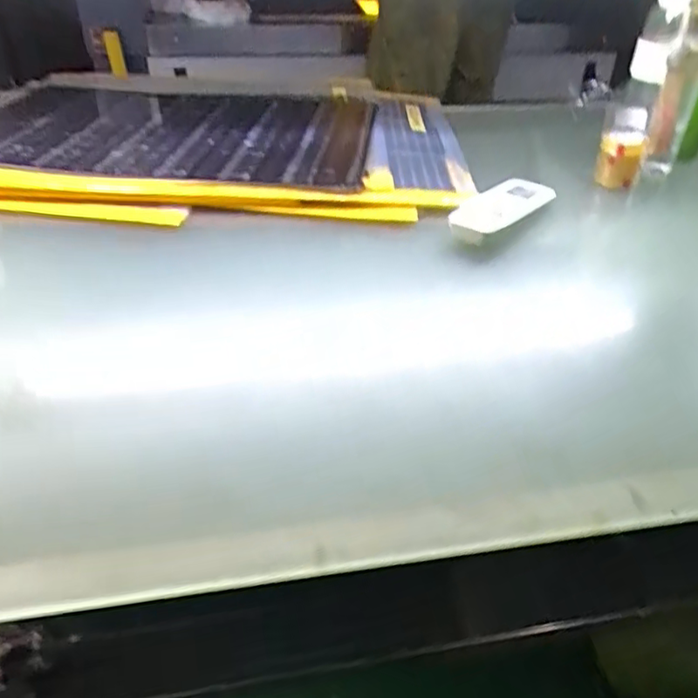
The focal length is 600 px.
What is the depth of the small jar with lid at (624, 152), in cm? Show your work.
Endpoints: (631, 105), (613, 190)
Actual span ≈ 10.0 cm
Span in pixels = √((631 − 613)² + (190 − 105)²) = 87 px
Depth = focal length × actual span ÷ span in pixels = 600 × 10.0 ÷ 87 = 69.0 cm
